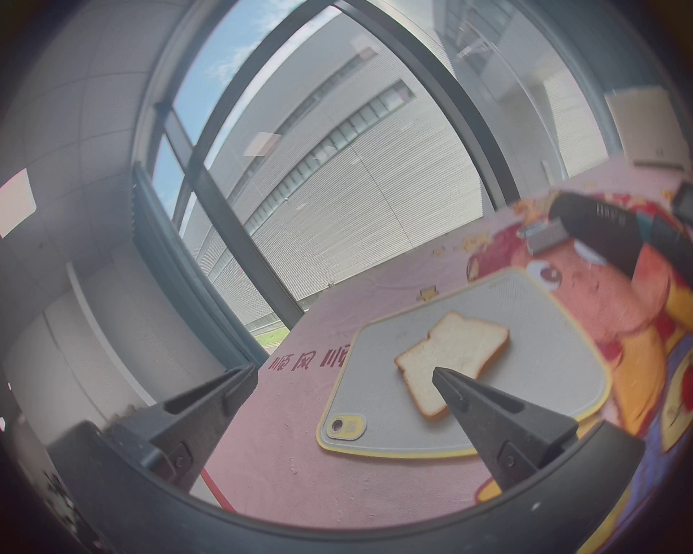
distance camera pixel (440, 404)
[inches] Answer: 3.9 in from the camera.
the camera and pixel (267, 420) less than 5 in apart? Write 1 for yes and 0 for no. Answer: 0
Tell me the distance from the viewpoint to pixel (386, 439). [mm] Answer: It's about 105 mm away.
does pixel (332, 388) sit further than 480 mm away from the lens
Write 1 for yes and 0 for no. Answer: 0
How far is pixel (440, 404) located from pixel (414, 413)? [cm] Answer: It comes to 2.2 cm.
